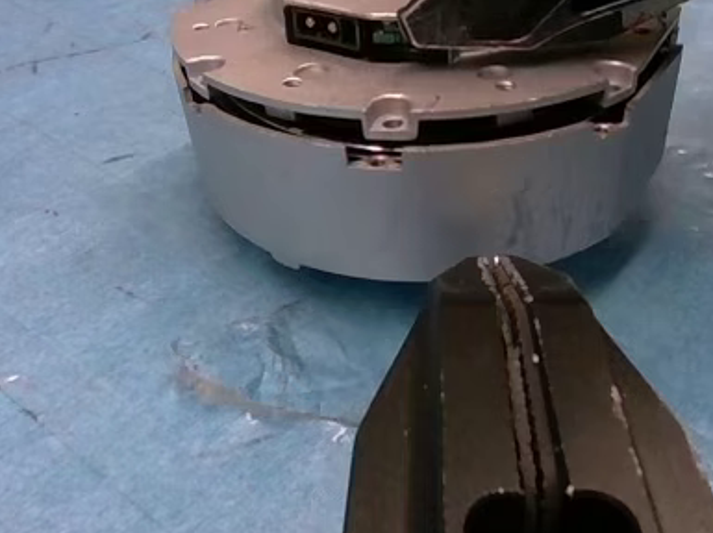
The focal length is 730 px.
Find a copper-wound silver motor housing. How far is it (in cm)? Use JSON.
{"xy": [358, 165], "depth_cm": 10.8}
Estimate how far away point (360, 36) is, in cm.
11.3
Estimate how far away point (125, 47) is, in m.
0.207
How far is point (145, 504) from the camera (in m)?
0.095
